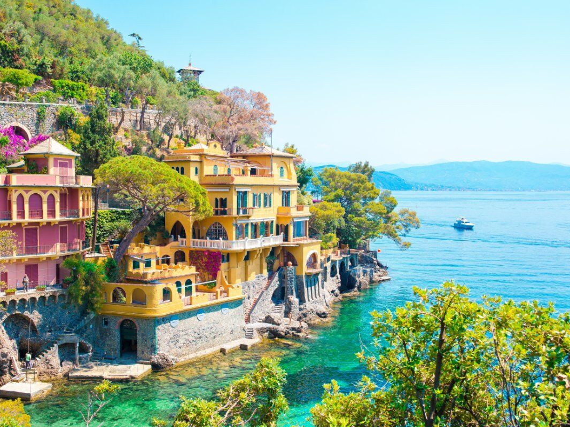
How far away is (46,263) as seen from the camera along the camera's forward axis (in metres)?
33.9

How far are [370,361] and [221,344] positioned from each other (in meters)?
21.6

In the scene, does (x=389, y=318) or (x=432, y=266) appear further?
(x=432, y=266)

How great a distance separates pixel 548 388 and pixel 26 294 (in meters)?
27.4

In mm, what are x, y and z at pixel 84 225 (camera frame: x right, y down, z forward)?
(-13141, 786, 37130)

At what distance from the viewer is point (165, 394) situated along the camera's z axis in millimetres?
29944

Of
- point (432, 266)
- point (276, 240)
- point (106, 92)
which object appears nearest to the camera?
point (276, 240)

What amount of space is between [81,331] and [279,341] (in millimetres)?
13485

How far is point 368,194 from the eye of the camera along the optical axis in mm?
63958

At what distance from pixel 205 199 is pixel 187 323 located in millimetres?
8296

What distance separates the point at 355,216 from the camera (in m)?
61.9

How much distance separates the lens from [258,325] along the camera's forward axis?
40824 millimetres

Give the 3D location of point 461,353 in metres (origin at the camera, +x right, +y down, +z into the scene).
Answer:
(4.86, 3.86, 15.74)

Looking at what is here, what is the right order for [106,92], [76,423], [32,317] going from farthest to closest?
[106,92] → [32,317] → [76,423]

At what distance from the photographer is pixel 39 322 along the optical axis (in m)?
31.8

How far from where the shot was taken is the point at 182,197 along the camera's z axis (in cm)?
3649

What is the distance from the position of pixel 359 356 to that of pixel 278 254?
98.2 ft

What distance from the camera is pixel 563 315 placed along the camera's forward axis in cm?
1379

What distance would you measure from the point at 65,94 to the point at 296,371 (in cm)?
3642

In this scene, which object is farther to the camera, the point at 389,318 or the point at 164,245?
the point at 164,245

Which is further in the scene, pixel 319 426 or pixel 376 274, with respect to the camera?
pixel 376 274

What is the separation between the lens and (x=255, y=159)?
155 feet

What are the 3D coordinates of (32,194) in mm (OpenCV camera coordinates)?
(-14657, -1134, 32955)
